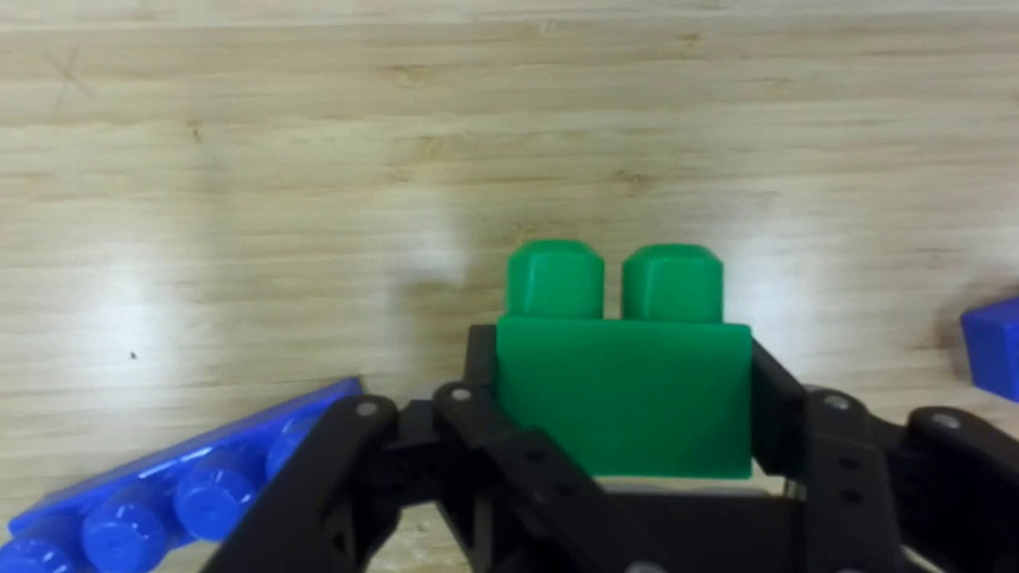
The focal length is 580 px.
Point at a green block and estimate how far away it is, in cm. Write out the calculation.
Pixel: (631, 387)
Edge pixels: (498, 356), (749, 361)
Size in the image = √((749 - 498)² + (361 - 356)²) = 251 px
True size ≈ 6.2 cm
Depth = focal length · true size / size in the image = 580 · 6.2 / 251 = 14.3 cm
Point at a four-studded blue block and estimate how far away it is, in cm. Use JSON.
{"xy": [171, 500], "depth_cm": 19.3}
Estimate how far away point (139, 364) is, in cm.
21.3
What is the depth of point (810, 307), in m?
0.223
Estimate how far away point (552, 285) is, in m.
0.146
